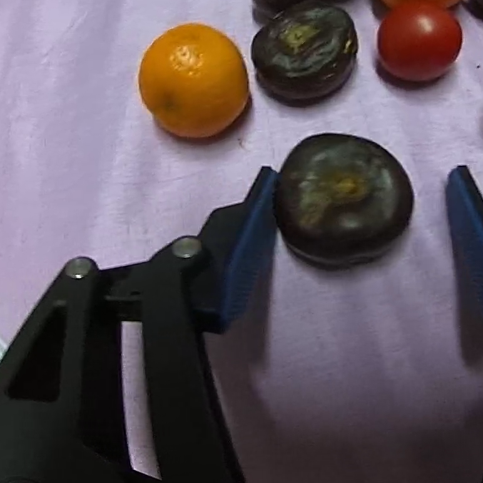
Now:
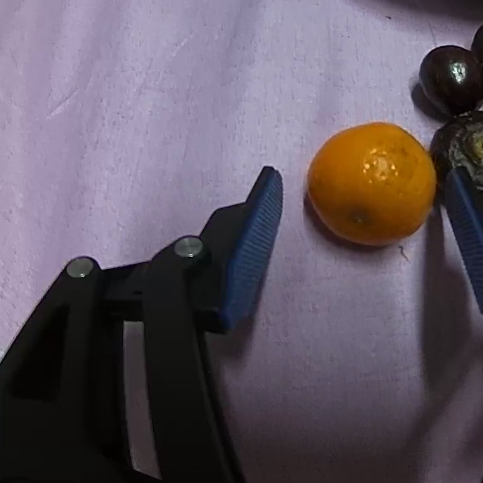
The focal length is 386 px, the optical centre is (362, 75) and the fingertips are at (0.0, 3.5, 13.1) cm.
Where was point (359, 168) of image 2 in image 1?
[165, 62]
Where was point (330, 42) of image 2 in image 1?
out of view
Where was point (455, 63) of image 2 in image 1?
out of view
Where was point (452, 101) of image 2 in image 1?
[278, 6]
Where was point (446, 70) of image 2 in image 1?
out of view
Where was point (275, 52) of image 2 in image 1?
[137, 7]
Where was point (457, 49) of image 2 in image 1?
out of view
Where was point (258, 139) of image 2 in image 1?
[122, 73]
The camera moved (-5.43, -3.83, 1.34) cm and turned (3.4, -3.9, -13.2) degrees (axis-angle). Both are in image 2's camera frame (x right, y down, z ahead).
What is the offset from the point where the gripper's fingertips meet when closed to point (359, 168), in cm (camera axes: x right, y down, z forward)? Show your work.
Same point in image 1: (165, 62)
Lens distortion: too large to triangulate
Estimated depth: about 10.6 cm
Right of the camera = (x - centre x) * depth / focal length = (359 - 362) * 10.6 / 386 = -0.1 cm
Down from the camera = (y - centre y) * depth / focal length = (168 - 75) * 10.6 / 386 = 2.6 cm
Offset = (right, down, depth) - fingertips = (-0.1, 2.6, 10.6) - (0.0, 3.5, 13.1) = (-0.1, -0.9, -2.5) cm
Between the fingers? maybe
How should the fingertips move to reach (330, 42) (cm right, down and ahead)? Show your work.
Same point in image 1: out of view, so can't triangulate
Estimated depth: about 17.8 cm
Right of the camera = (x - centre x) * depth / focal length = (330 - 362) * 17.8 / 386 = -1.5 cm
Down from the camera = (y - centre y) * depth / focal length = (42 - 75) * 17.8 / 386 = -1.5 cm
Offset = (right, down, depth) - fingertips = (-1.5, -1.5, 17.8) - (0.0, 3.5, 13.1) = (-1.5, -5.0, 4.7) cm
Between the fingers? no
